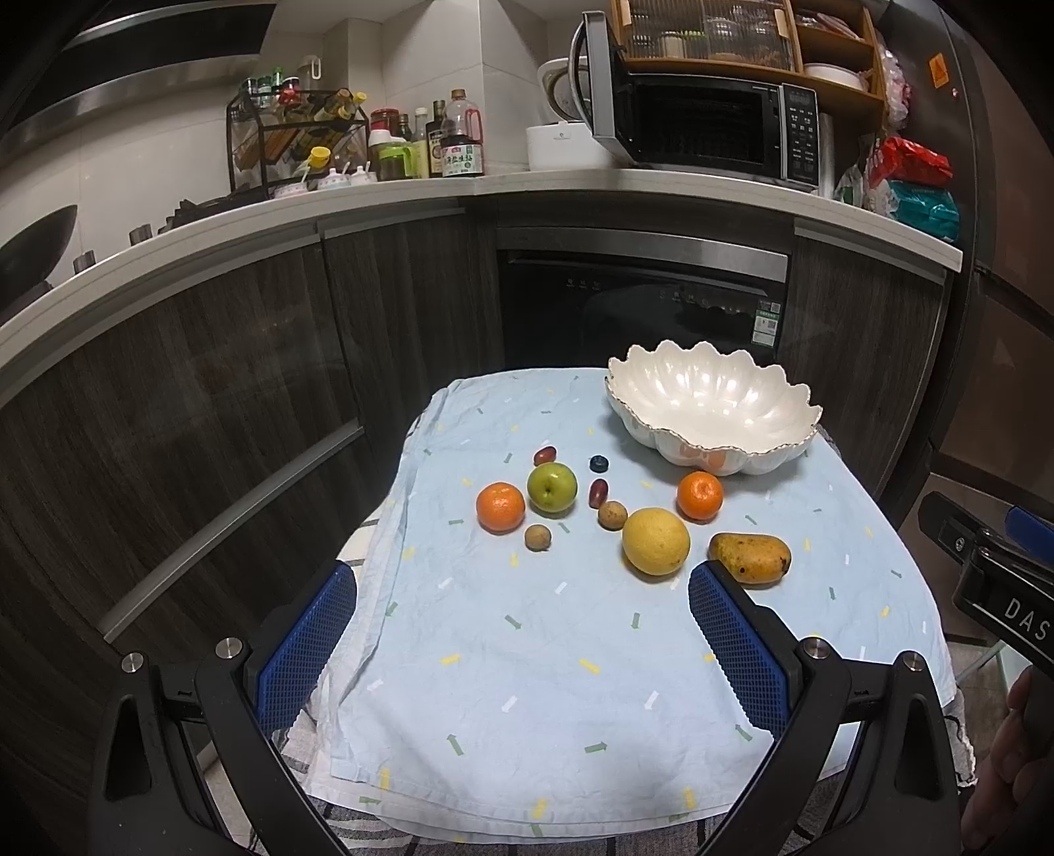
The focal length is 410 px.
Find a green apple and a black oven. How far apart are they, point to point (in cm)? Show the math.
Green apple: pixel (551, 482), depth ≈ 37.1 cm
Black oven: pixel (583, 295), depth ≈ 76.1 cm
Offset in the image plane ≈ 34.9 cm
Depth offset = 76.1 - 37.1 = 39.0 cm
Straight-line distance = √(offset in the image plane² + depth offset²) = √(34.9² + 39.0²) = 52.3 cm
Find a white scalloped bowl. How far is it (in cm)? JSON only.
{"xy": [719, 414], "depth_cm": 51.7}
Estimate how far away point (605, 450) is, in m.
0.47
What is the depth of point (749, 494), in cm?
38.8
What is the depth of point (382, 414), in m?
0.71
